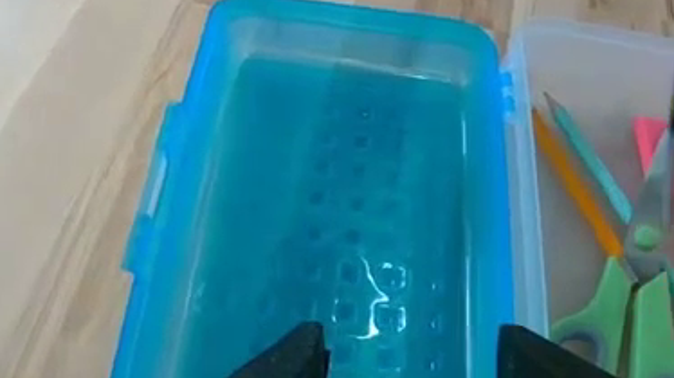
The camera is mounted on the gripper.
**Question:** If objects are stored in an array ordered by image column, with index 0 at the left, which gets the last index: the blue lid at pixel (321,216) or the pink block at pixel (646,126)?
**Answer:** The pink block.

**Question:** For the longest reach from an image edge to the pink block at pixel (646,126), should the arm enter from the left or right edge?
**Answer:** Left.

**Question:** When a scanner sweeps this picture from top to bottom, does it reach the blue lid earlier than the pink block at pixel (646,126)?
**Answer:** No.

